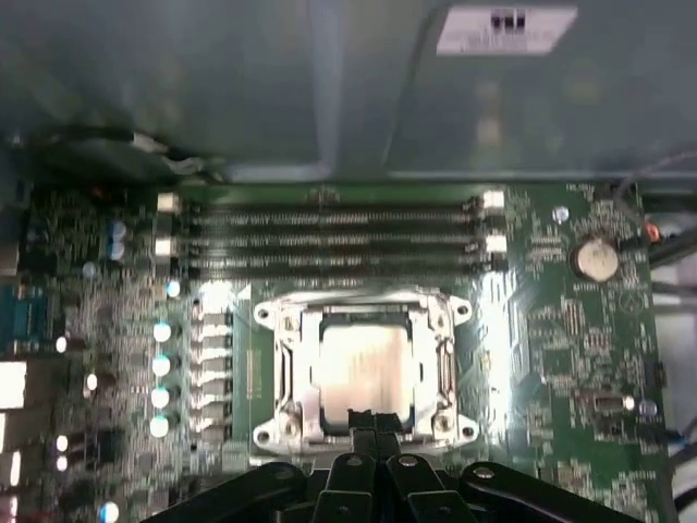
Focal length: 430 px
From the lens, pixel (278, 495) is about 10.0 cm away.
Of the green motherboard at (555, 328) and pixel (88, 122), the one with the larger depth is the green motherboard at (555, 328).
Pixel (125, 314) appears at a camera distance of 20.4 cm.
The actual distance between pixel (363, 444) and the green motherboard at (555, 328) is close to 12.6 cm.
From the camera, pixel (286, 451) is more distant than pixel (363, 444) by 6.5 cm.
